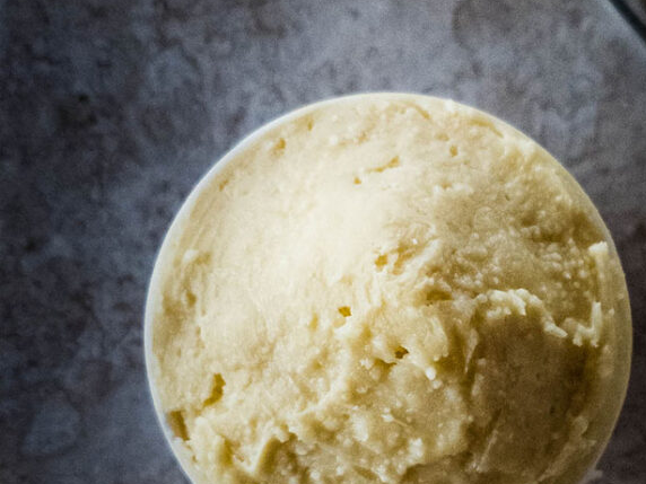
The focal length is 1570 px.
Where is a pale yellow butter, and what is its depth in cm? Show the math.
Pixel: (387, 333)
Edges: (151, 375), (627, 296)
Apparent span = √((627 - 151)² + (375 - 296)²) = 483 px
Real span ≈ 8.3 cm
Distance = focal length × real span / apparent span = 1570 × 8.3 / 483 = 27.0 cm
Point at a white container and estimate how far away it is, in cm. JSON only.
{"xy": [171, 437], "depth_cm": 27.9}
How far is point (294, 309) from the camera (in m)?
0.263
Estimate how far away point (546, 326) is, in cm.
26.2
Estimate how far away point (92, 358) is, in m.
0.320
